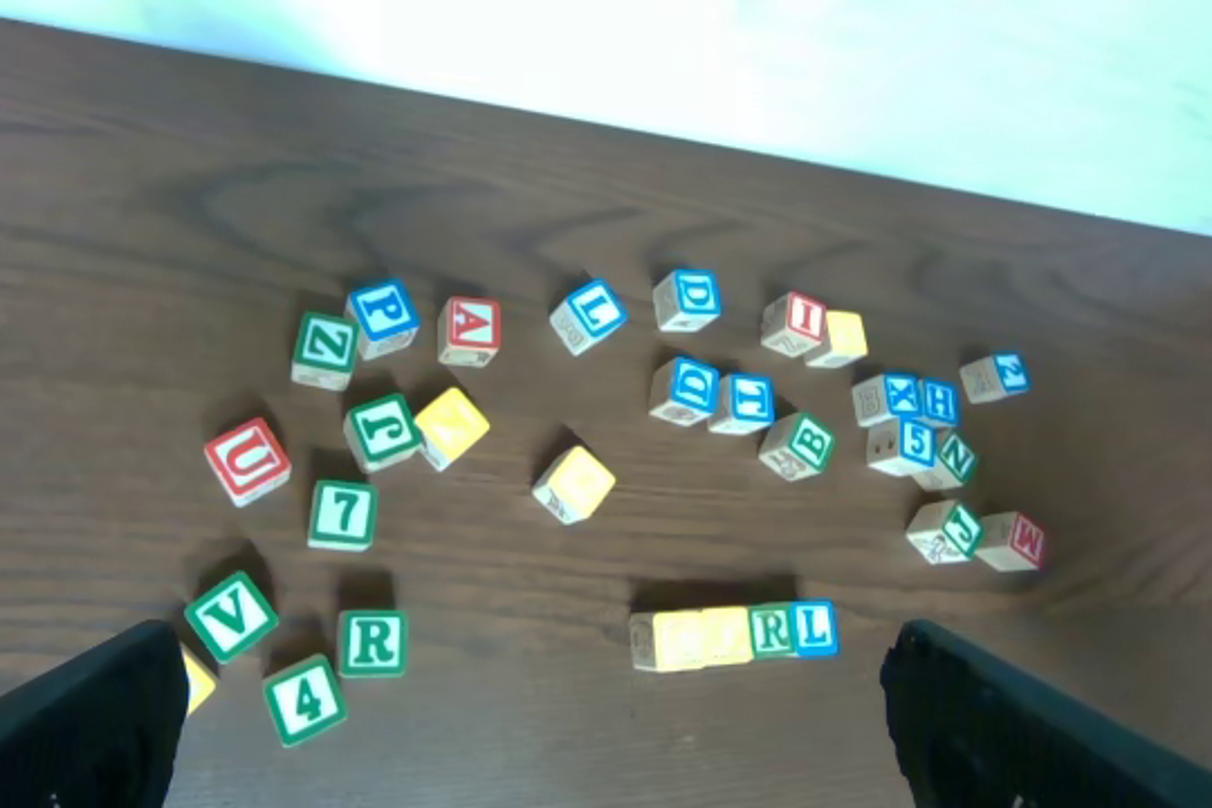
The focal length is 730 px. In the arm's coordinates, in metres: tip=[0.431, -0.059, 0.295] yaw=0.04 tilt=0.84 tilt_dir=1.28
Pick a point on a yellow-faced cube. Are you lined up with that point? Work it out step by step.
Yellow-faced cube: pixel (450, 423)
Going straight down, the gripper lands at: (326, 655)
Gap right in the picture ≈ 0.053 m
Gap up in the picture ≈ 0.117 m
Picture right, in the arm's axes = (cos(yaw), sin(yaw)) = (cos(0.04), sin(0.04)) = (0.999, 0.040)
Picture up, in the arm's axes = (-sin(yaw), cos(yaw)) = (-0.040, 0.999)
Move = gap right · picture right + gap up · picture up = 0.053 · (0.999, 0.040) + 0.117 · (-0.040, 0.999) = (0.048, 0.119) m
Goal = tip + move = (0.431, -0.059) + (0.048, 0.119) = (0.479, 0.060) m
Length of the move = √(0.048² + 0.119²) = 0.128 m
Lined up (within 0.02 m)? 0.128 ≥ 0.02, so no
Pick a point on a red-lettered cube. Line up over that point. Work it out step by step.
Red-lettered cube: pixel (245, 456)
Going straight down, the gripper lands at: (326, 655)
Gap right in the picture ≈ -0.045 m
Gap up in the picture ≈ 0.090 m
Picture right, in the arm's axes = (cos(yaw), sin(yaw)) = (cos(0.04), sin(0.04)) = (0.999, 0.040)
Picture up, in the arm's axes = (-sin(yaw), cos(yaw)) = (-0.040, 0.999)
Move = gap right · picture right + gap up · picture up = -0.045 · (0.999, 0.040) + 0.090 · (-0.040, 0.999) = (-0.049, 0.088) m
Goal = tip + move = (0.431, -0.059) + (-0.049, 0.088) = (0.382, 0.029) m
Length of the move = √((-0.049)² + 0.088²) = 0.101 m
Lined up before moving (within 0.02 m)? 0.101 ≥ 0.02, so no
